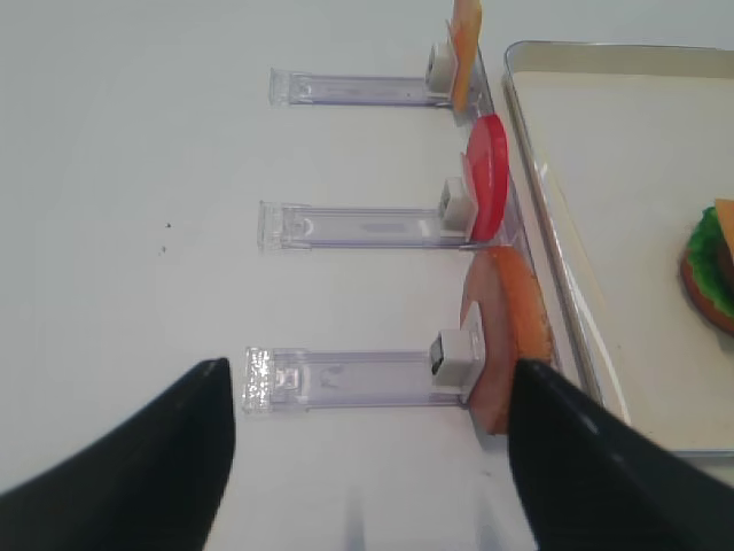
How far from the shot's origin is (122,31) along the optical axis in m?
0.521

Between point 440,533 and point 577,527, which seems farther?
point 440,533

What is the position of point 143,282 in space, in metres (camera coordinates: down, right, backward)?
(0.021, -0.145, -0.366)

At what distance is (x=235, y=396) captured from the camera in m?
0.325

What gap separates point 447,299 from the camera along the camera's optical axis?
1.221 ft

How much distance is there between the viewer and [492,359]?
0.278 meters

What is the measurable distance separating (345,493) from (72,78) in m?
0.403

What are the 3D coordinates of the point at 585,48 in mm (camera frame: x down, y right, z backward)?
(-182, 196, -512)

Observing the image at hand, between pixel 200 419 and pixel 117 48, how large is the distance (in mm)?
494

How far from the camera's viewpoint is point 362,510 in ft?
0.964

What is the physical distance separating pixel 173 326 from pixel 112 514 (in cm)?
29.4

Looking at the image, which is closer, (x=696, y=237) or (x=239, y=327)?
(x=239, y=327)

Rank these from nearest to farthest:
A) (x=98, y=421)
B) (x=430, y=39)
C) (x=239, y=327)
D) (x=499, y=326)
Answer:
(x=499, y=326)
(x=98, y=421)
(x=239, y=327)
(x=430, y=39)

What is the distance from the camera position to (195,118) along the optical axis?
458 mm

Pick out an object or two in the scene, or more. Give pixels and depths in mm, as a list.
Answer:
- tray (539,218): 417 mm

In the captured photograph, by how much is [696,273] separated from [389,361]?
20.6 cm

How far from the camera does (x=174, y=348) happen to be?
340 millimetres

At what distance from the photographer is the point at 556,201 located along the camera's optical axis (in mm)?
429
